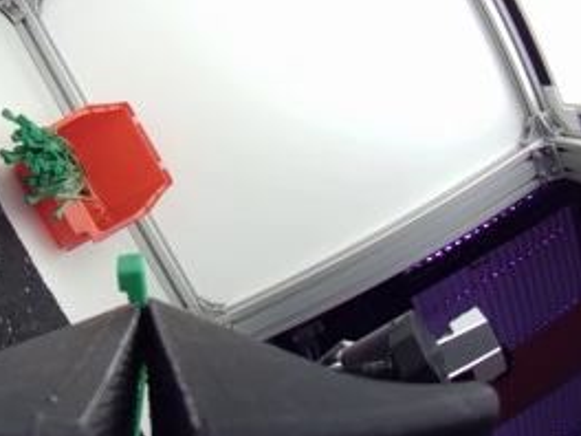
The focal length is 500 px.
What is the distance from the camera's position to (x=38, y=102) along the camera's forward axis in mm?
695

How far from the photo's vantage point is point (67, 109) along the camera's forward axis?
0.78 m

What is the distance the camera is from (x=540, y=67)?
84.7 cm

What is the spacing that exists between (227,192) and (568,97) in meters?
0.64

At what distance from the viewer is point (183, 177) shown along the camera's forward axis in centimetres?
85.7

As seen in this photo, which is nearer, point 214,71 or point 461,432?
point 461,432

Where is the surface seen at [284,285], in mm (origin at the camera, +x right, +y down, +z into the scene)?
(-7, 119, 888)

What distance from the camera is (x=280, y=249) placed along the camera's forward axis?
90.3 centimetres

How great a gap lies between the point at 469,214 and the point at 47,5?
85.4cm

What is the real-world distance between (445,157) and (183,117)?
480 mm

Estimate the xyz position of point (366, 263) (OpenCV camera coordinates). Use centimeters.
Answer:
(13.7, 7.9, 87.9)

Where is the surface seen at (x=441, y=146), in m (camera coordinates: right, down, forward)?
(0.282, -0.123, 0.883)

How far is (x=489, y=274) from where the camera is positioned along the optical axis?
2795mm

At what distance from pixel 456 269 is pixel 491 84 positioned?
2.00 metres

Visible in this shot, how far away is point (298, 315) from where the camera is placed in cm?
89.3

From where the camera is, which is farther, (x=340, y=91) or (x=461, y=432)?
(x=340, y=91)

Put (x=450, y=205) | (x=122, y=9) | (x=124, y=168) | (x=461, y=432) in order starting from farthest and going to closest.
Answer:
(x=450, y=205), (x=122, y=9), (x=124, y=168), (x=461, y=432)

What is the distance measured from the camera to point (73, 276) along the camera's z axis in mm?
568

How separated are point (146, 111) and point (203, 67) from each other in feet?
0.41

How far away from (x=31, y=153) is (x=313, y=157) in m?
0.53

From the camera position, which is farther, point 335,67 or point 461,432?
point 335,67

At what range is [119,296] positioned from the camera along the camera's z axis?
67.8 cm

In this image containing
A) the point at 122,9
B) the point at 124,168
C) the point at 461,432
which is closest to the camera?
the point at 461,432
